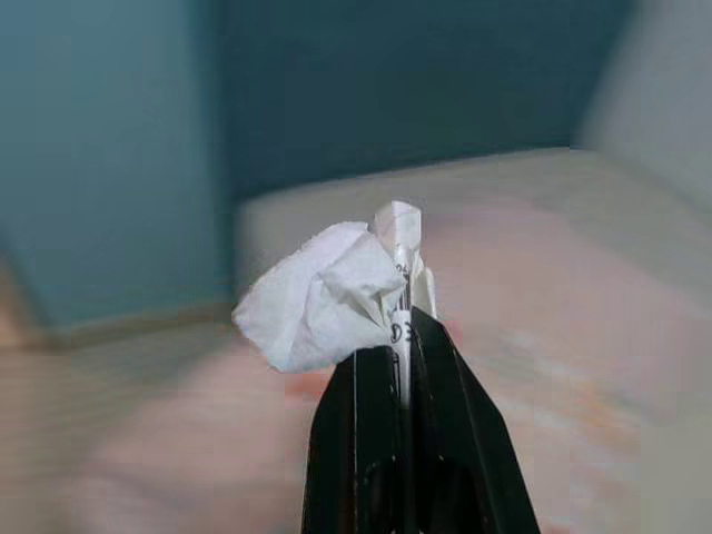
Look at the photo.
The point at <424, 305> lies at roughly 3.9 in from the camera.
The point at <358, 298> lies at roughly 3.5 in from the camera.
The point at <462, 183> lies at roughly 33.4 in from the camera.
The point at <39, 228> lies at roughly 34.9 in from the camera.
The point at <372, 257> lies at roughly 3.8 in from the camera.
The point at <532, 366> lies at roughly 13.7 in from the camera.
